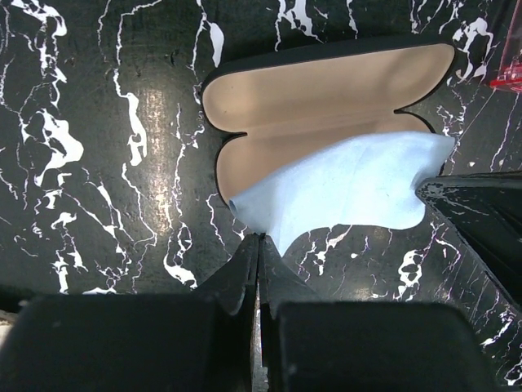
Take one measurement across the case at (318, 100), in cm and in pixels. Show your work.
Physical size: about 14.8 cm
Edges: (229, 132), (454, 52)
Size in the image = sqrt((454 - 229)^2 + (132 - 52)^2) = 239 px
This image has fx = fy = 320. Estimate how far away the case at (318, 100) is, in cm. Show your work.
Distance from the camera = focal length * physical size / size in the image = 320 * 14.8 / 239 = 19.8 cm
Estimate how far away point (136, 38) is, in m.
0.204
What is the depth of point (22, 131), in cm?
22.1
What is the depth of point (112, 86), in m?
0.214
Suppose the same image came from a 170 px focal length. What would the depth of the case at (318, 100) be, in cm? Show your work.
Distance from the camera = focal length * physical size / size in the image = 170 * 14.8 / 239 = 10.5 cm
